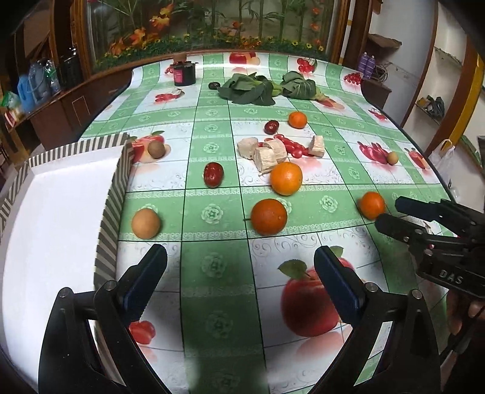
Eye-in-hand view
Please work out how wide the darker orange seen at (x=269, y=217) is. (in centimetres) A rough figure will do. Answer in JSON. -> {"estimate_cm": 3}
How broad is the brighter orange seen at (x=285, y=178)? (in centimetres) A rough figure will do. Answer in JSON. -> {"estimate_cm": 3}
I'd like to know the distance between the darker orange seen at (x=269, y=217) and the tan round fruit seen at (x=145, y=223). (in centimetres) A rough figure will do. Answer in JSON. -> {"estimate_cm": 10}
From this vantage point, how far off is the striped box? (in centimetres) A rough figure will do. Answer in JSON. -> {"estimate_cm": 15}
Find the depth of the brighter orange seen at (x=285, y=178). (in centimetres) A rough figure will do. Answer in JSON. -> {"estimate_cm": 17}
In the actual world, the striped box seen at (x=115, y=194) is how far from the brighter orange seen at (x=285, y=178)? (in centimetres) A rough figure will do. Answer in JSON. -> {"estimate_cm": 16}
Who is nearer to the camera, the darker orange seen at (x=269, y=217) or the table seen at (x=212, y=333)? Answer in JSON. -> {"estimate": "table"}
